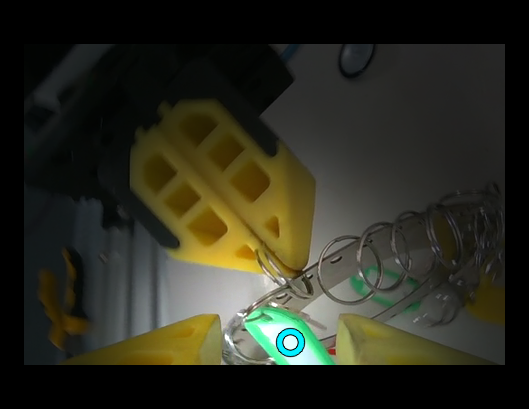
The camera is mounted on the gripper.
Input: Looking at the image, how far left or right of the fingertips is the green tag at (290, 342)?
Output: 0.4cm right.
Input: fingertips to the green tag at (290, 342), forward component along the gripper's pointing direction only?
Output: Approx. 1.5cm.
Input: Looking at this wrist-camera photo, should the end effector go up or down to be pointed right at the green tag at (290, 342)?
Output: Down.
